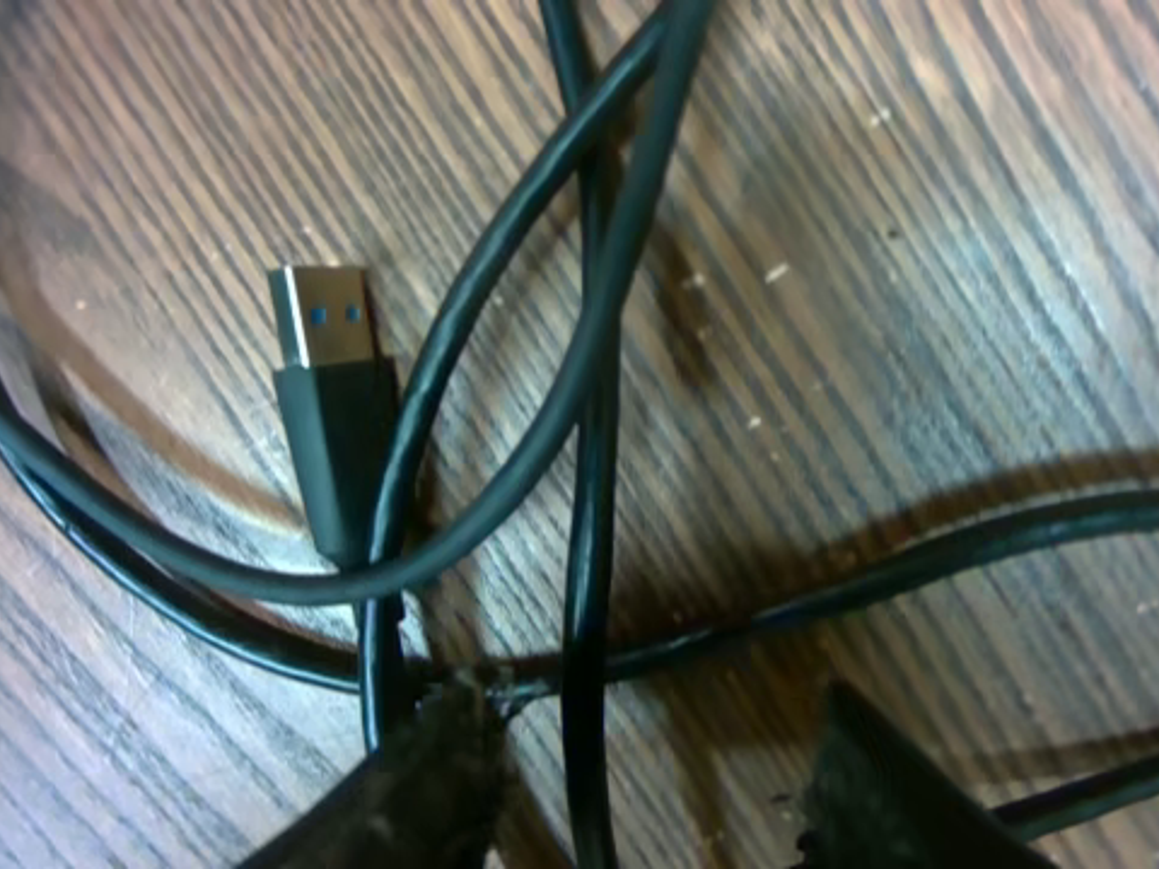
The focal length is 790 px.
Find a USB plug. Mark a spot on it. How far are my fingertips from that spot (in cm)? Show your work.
Where the fingertips would meet: pixel (665, 718), depth ≈ 9.5 cm
USB plug: pixel (332, 399), depth ≈ 10.3 cm
Ahead = object depth − fingertip depth = 10.3 − 9.5 = 0.8 cm
Right of the fingertips ≈ -4.4 cm
Down from the fingertips ≈ -3.9 cm
Total distance = √(ahead² + right² + down²) = √(0.8² + (-4.4)² + (-3.9)²) = 5.9 cm
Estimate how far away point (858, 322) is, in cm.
10.2
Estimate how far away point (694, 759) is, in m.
0.113
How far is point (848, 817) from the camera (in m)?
0.078
